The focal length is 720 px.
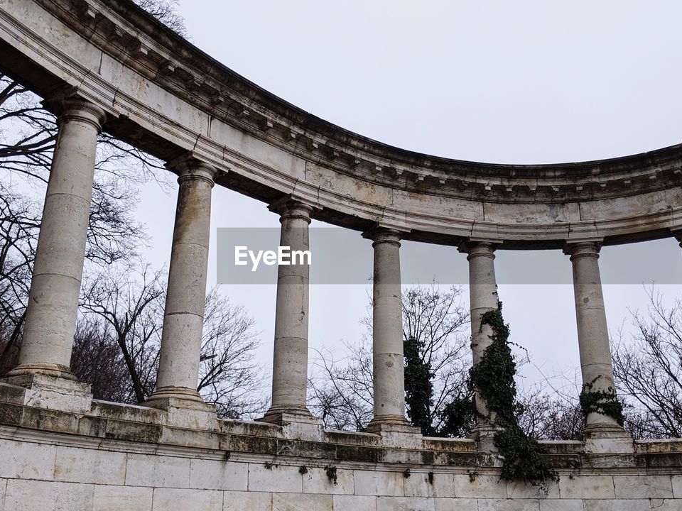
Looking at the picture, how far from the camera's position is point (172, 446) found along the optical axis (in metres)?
23.2

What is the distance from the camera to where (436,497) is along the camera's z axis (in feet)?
96.8

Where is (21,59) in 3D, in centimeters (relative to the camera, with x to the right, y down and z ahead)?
(-998, -614, 2272)

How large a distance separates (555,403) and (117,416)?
203 ft

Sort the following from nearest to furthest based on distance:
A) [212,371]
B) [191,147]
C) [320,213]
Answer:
[191,147] < [320,213] < [212,371]

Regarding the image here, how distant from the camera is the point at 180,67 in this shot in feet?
88.5

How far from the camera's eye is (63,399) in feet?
68.7

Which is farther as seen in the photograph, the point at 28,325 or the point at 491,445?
the point at 491,445

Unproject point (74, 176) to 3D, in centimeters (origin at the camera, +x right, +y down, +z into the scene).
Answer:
(-870, -259, 2374)

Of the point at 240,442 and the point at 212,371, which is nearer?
the point at 240,442

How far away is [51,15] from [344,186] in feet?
47.3

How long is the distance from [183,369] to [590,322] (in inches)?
783

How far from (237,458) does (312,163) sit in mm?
13630

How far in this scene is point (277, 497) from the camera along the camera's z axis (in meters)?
25.6

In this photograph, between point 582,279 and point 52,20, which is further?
point 582,279

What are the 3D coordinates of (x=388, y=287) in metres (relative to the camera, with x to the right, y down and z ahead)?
(2.23, 1.47, 33.47)

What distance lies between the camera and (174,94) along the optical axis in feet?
90.7

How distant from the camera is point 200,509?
23.5 meters

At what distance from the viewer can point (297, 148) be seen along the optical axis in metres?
31.7

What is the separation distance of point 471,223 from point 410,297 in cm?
3069

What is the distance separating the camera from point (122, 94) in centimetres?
2568

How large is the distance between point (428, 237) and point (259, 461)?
15.3 metres

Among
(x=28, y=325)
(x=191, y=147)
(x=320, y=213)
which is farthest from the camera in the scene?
(x=320, y=213)
